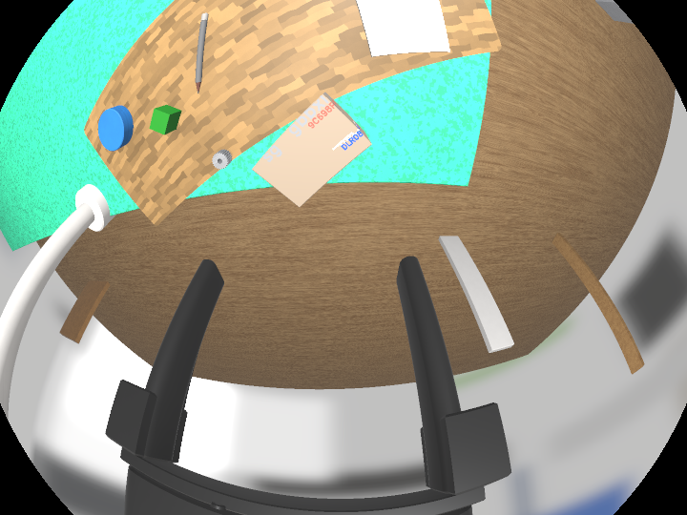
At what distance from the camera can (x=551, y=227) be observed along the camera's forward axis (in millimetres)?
1471

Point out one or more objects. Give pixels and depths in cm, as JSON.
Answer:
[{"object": "block", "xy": [165, 119], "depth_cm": 16.6}, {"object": "box", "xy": [312, 151], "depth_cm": 17.9}, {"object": "gear", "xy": [221, 159], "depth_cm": 22.0}, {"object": "pen", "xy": [200, 51], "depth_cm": 13.6}, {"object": "tile", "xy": [403, 26], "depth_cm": 13.7}, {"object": "cylinder", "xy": [118, 131], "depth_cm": 15.9}]

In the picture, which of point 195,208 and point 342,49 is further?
point 195,208

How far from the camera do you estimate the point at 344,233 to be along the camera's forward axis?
1.483 meters

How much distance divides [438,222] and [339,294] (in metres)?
0.969

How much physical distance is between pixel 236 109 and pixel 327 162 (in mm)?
128

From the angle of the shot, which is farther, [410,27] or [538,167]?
[538,167]

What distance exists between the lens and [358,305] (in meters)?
2.021

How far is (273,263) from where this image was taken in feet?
5.387

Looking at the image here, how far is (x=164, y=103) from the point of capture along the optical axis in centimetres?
17.0

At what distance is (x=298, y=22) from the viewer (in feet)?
0.450

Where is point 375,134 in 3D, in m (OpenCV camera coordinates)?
(0.035, -0.134, 0.228)

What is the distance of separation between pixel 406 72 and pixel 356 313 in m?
2.050

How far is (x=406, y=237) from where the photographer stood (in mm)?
1526

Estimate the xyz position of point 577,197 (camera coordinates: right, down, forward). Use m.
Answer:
(2.062, -0.525, 1.246)

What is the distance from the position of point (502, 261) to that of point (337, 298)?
4.958 ft

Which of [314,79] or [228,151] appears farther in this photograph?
[228,151]

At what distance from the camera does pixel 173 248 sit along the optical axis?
4.902 ft
